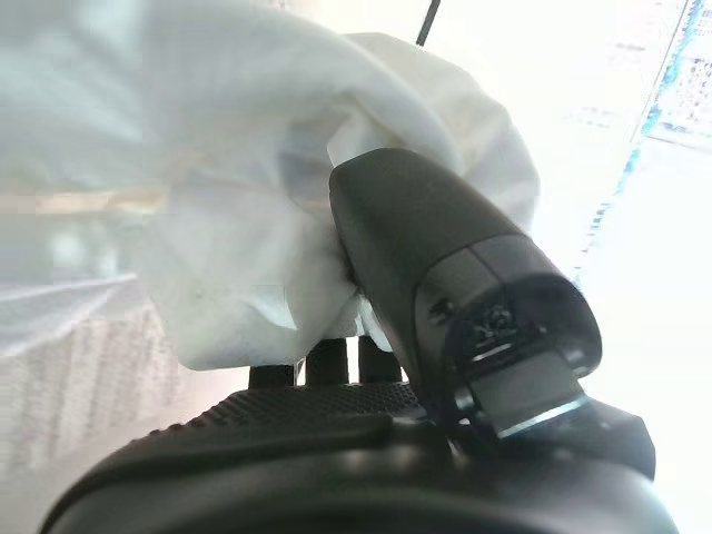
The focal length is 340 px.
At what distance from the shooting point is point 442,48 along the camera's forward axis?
7.413 feet

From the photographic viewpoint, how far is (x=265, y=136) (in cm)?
10.2

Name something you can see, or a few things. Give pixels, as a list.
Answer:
- cloth [255, 179]

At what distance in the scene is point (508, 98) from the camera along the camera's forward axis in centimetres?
194.0
